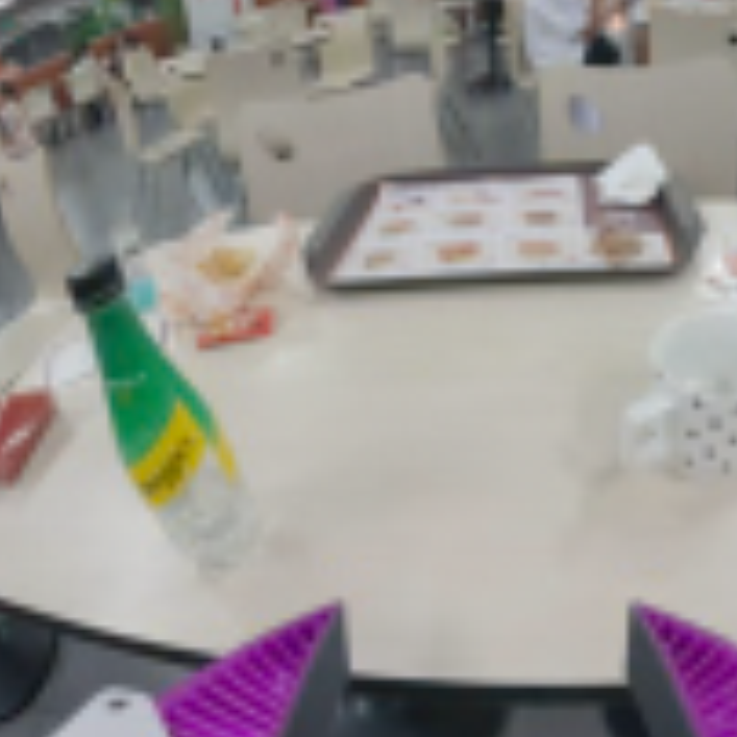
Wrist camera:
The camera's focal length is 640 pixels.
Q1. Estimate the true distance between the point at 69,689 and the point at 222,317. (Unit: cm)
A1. 109.3cm

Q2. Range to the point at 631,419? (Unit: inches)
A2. 13.5in

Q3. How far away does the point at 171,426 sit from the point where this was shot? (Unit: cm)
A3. 33.2cm

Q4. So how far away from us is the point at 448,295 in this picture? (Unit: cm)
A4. 61.1cm

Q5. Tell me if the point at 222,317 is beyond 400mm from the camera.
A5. yes

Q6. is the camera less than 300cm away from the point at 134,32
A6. no

